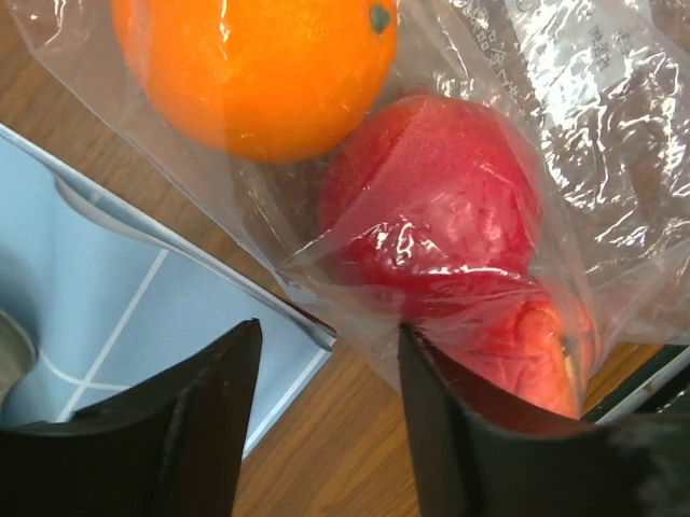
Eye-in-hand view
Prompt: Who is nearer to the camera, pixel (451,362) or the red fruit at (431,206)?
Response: Pixel (451,362)

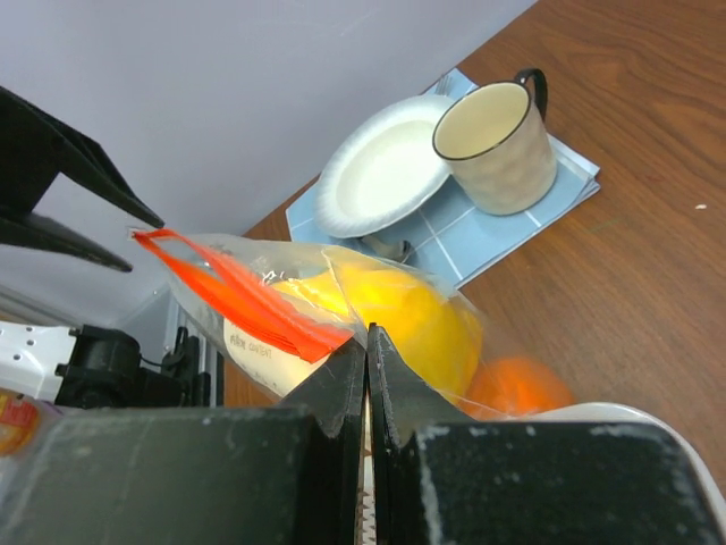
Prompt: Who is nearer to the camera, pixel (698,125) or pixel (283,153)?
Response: Pixel (698,125)

